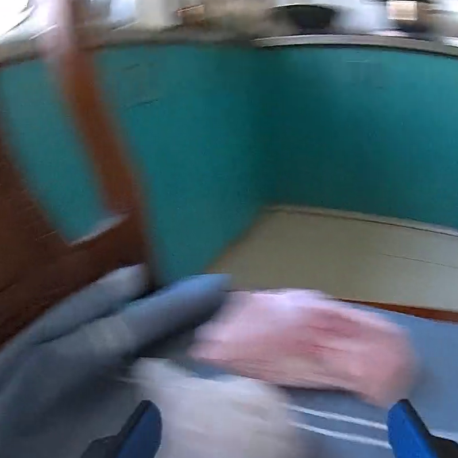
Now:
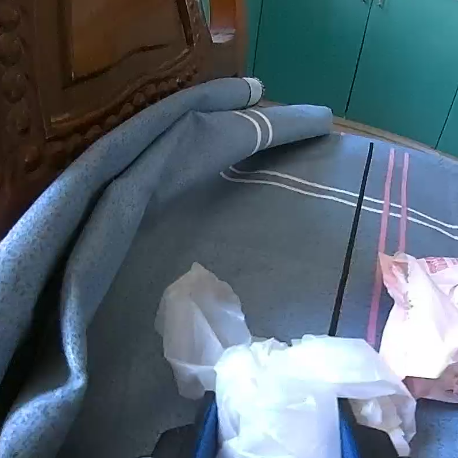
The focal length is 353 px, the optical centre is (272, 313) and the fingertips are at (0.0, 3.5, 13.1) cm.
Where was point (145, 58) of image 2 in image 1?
out of view
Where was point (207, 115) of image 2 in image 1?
[52, 343]
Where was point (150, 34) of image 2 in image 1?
out of view
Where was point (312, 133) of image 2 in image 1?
[193, 316]
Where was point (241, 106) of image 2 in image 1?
[98, 314]
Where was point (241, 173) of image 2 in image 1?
[123, 367]
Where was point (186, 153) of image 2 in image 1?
[35, 385]
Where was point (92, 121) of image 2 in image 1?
out of view
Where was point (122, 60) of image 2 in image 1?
out of view
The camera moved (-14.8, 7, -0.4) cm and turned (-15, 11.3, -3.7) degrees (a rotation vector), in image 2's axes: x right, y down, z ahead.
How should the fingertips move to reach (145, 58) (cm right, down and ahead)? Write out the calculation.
In image 1: out of view, so can't triangulate
Depth by eye ≈ 13.5 cm
Right of the camera ≈ -6.4 cm
Down from the camera ≈ -12.8 cm
From the fingertips = (right, down, depth) − fingertips = (-6.4, -12.8, 13.5) − (0.0, 3.5, 13.1) = (-6.4, -16.3, 0.4) cm
Between the fingers? no
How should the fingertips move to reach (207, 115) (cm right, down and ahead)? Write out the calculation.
In image 1: (52, 343)
Lens distortion: too large to triangulate
Depth by eye ≈ 16.9 cm
Right of the camera ≈ -3.6 cm
Down from the camera ≈ -10.8 cm
From the fingertips = (right, down, depth) − fingertips = (-3.6, -10.8, 16.9) − (0.0, 3.5, 13.1) = (-3.6, -14.3, 3.8) cm
Between the fingers? no
